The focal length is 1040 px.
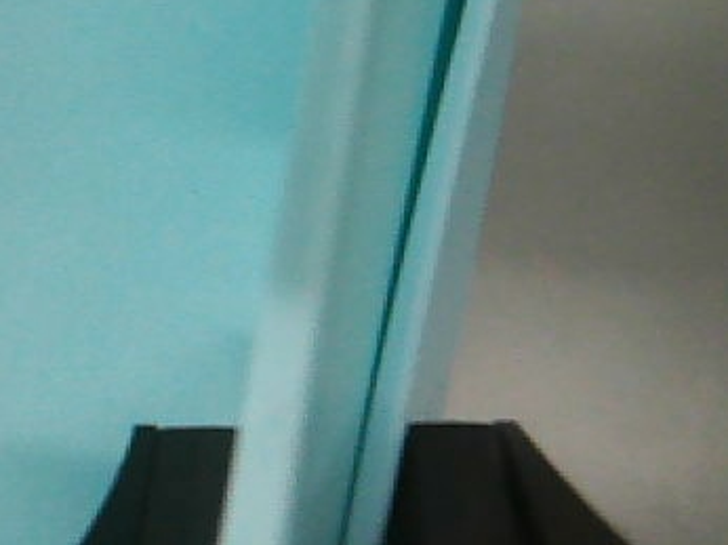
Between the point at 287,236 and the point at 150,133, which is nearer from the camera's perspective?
the point at 287,236

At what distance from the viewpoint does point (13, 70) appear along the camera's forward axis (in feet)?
0.63

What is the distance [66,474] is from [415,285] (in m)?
0.10

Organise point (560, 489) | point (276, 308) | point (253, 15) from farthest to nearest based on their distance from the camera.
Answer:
point (253, 15)
point (560, 489)
point (276, 308)

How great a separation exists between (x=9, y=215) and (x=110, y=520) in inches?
4.36

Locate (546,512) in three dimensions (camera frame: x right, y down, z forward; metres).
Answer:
(0.016, 0.021, 0.095)

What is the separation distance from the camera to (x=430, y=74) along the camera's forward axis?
0.12m

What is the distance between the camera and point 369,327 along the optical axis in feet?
0.34

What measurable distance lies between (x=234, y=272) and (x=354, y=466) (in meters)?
0.09

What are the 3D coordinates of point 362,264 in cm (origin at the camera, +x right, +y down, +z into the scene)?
(0.0, -0.1, 9.7)

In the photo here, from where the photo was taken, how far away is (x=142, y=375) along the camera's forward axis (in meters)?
0.18

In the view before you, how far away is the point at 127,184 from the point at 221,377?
3.9 centimetres

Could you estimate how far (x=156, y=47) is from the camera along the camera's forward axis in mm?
185

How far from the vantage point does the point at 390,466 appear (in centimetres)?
10.5

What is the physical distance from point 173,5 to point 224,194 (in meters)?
0.04

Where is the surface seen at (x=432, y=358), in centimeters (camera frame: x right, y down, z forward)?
(0.9, 1.2, 14.7)

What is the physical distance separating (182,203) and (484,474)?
0.328 feet

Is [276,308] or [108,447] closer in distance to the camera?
[276,308]

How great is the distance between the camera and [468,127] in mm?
115

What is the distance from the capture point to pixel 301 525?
0.274ft

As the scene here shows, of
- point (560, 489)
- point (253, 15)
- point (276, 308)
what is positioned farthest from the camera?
point (253, 15)

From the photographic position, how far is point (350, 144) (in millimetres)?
81

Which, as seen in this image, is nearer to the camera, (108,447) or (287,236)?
(287,236)
